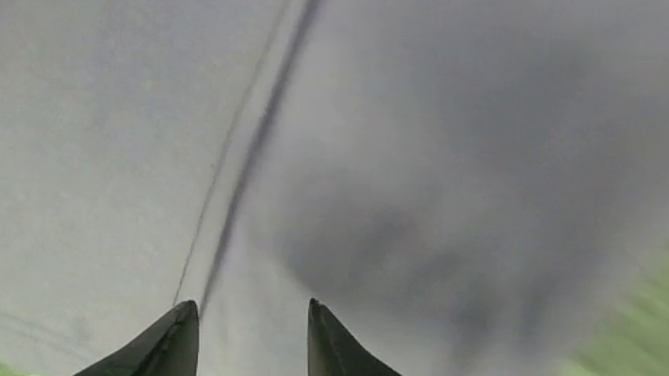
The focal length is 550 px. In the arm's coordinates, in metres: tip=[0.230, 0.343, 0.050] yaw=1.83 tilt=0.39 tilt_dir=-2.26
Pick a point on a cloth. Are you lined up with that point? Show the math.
Cloth: at (468, 160)
Spot straight below the gripper: (281, 246)
Offset right in the picture: about 0.053 m
Offset up in the picture: about 0.035 m
Picture right, in the arm's axes = (cos(yaw), sin(yaw)) = (cos(1.83), sin(1.83)) = (-0.256, 0.967)
Picture up, in the arm's axes = (-sin(yaw), cos(yaw)) = (-0.967, -0.256)
Move = offset right * picture right + offset up * picture up = 0.053 * (-0.256, 0.967) + 0.035 * (-0.967, -0.256) = (-0.047, 0.042) m
Goal = tip + move = (0.230, 0.343) + (-0.047, 0.042) = (0.183, 0.385) m
Length of the move = sqrt((-0.047)^2 + 0.042^2) = 0.063 m
Lined up (within 0.02 m)? 0.063 >= 0.02, so no
